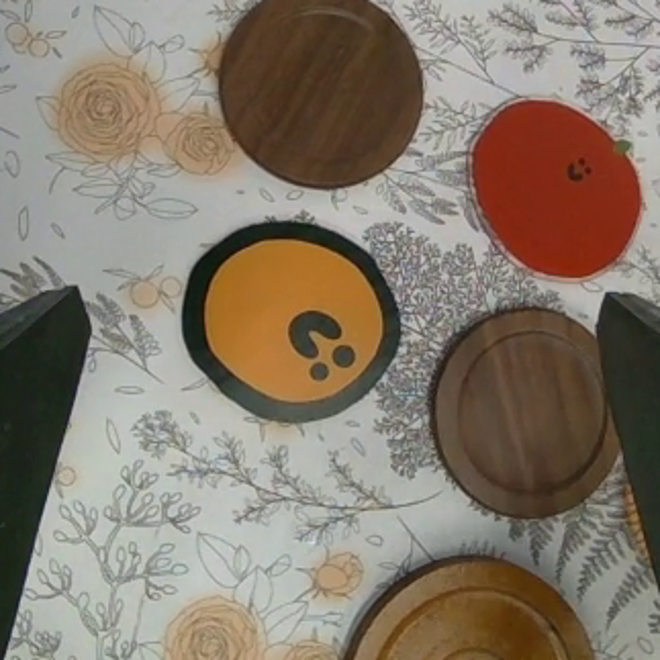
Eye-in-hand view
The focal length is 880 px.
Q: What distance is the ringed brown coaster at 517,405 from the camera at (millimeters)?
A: 380 millimeters
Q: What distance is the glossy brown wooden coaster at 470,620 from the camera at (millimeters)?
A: 360 millimeters
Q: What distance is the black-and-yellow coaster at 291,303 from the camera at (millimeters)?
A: 368 millimeters
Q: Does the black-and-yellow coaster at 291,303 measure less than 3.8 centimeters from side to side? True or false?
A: False
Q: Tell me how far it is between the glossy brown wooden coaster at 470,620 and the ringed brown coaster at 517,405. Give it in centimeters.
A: 8.9 centimeters
